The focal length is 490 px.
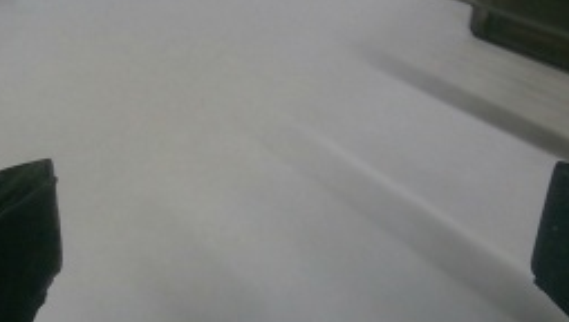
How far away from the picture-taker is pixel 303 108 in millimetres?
222

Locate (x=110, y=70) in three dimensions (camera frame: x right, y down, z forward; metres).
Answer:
(-0.093, -0.049, 0.254)

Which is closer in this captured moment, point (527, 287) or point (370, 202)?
point (527, 287)

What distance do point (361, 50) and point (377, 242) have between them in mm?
109

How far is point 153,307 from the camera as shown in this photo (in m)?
0.17

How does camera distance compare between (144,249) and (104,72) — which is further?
(104,72)

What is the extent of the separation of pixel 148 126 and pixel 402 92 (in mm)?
116

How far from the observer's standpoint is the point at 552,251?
0.281 feet

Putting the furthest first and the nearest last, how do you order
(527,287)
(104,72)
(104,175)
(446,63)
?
1. (104,72)
2. (446,63)
3. (104,175)
4. (527,287)

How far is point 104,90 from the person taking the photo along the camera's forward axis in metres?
0.24

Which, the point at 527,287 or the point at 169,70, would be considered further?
the point at 169,70

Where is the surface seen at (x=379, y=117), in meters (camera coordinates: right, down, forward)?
(0.041, -0.019, 0.214)

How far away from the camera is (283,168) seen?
0.20m

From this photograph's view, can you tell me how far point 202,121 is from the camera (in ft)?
0.73

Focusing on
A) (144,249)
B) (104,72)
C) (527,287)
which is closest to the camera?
(527,287)

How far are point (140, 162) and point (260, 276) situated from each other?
0.08 m

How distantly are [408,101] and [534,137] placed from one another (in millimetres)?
51

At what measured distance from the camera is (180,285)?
0.559 feet

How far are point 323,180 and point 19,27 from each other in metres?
0.23

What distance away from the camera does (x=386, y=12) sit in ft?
0.86

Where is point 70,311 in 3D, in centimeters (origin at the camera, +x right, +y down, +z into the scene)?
(-7.6, 5.3, 16.7)

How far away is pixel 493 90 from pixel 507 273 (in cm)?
8.8

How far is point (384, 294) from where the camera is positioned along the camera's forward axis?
16.2 centimetres
